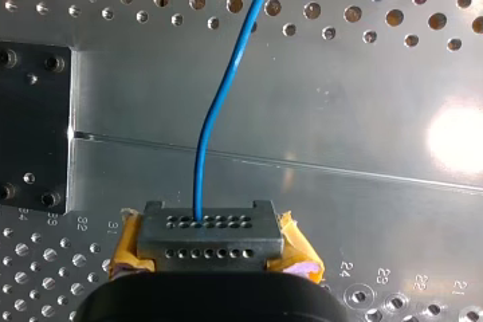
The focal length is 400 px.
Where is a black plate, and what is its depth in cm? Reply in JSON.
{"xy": [31, 128], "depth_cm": 24.3}
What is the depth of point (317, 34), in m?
0.21
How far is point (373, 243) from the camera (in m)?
0.22
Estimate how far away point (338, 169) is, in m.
0.22
